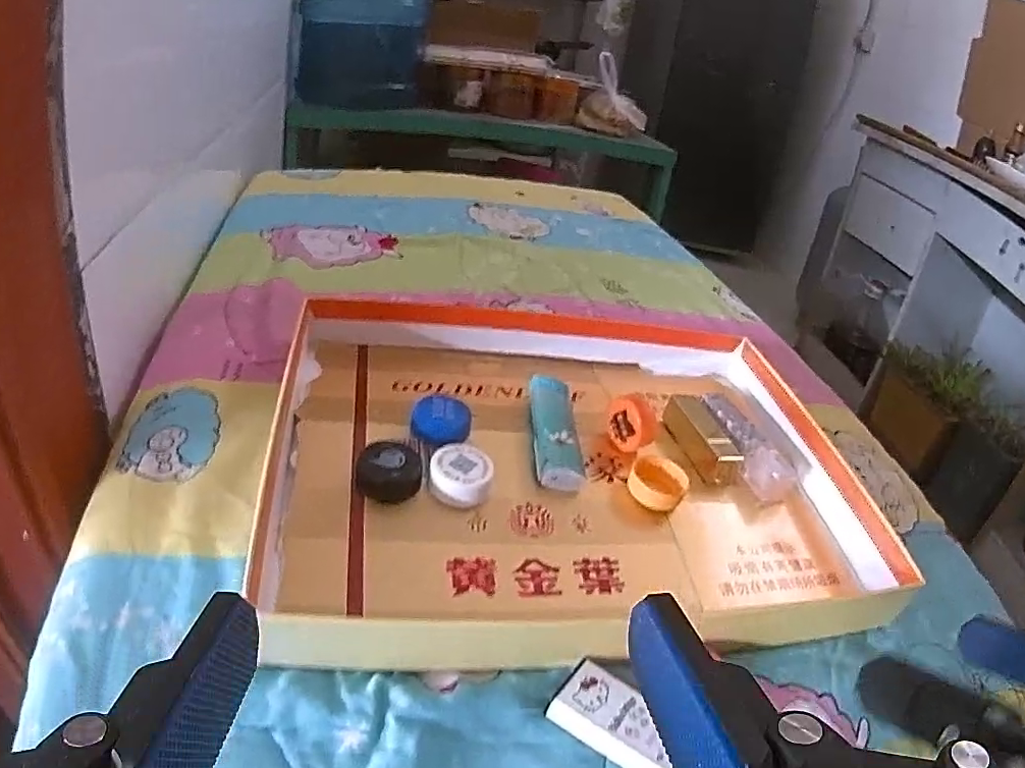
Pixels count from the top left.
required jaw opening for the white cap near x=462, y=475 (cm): 2.9
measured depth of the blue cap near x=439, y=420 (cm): 30.8
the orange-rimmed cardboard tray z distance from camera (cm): 25.8
